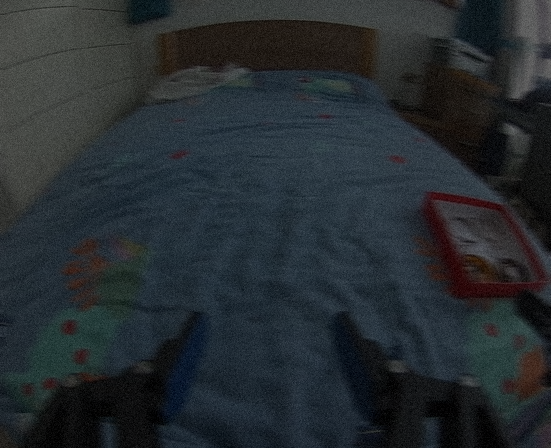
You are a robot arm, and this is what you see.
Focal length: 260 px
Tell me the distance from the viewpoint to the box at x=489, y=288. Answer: 260 mm
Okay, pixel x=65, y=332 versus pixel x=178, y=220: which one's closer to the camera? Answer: pixel x=65, y=332
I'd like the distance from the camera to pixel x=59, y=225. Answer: 410 mm
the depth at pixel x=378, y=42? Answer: 1482 mm
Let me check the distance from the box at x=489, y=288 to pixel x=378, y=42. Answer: 1956 mm
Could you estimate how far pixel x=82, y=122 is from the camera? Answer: 1115 mm
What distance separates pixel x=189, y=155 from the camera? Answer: 586 mm
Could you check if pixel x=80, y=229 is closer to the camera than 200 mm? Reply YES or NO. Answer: NO
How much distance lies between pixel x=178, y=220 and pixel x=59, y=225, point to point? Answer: 302 mm
